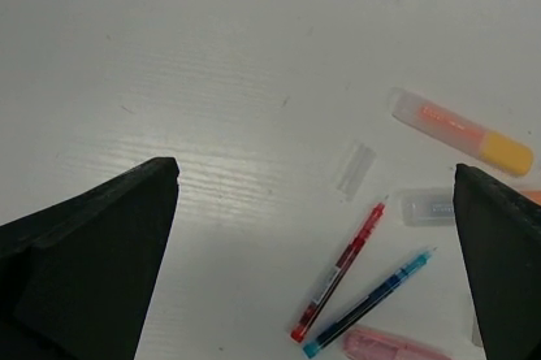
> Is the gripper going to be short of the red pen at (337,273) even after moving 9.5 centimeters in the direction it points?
No.
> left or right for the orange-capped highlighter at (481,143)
Right.
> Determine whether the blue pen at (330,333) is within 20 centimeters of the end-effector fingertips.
No.
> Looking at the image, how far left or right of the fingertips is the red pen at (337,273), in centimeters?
0.9 centimeters to the right.
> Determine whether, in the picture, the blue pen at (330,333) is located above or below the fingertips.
Below.
